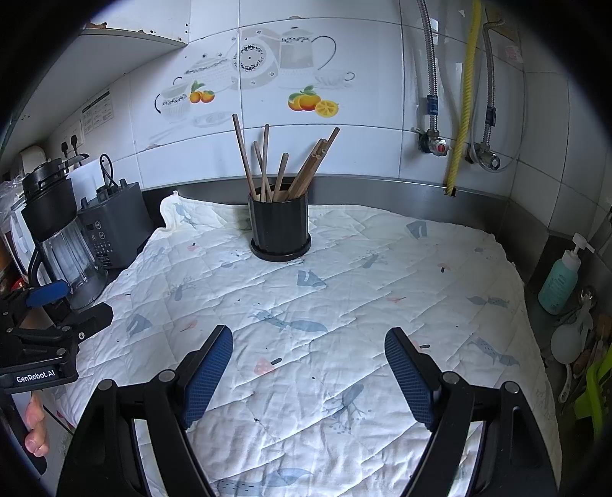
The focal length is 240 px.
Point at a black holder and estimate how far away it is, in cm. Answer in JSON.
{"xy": [281, 239], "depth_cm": 39.5}
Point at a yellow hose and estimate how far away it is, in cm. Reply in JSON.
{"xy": [451, 173], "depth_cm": 41.6}
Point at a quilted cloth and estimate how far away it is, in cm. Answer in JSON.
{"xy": [309, 413], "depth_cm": 20.0}
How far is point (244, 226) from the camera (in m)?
0.513
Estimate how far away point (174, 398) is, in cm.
6.2
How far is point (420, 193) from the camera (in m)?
0.444
